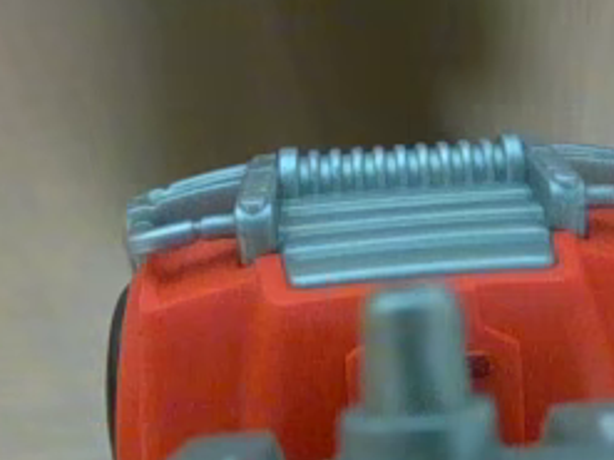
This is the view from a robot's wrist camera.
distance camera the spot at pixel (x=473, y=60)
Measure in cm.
Along the camera's viewing axis, the spot at pixel (x=473, y=60) is 15.3 cm out.

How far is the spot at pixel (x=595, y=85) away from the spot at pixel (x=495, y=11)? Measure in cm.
Measured point to point, the spot at pixel (x=595, y=85) and the spot at pixel (x=495, y=11) are 2.3 cm apart.

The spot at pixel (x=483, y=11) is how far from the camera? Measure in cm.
The range from the camera to the spot at pixel (x=483, y=11) is 15.1 cm.

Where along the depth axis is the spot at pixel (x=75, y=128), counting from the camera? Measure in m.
The spot at pixel (x=75, y=128) has a depth from the camera of 0.164 m.

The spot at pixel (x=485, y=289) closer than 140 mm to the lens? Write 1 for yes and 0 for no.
1

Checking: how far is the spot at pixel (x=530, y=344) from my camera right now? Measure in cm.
Seen from the camera, the spot at pixel (x=530, y=344) lies at a depth of 8.1 cm.

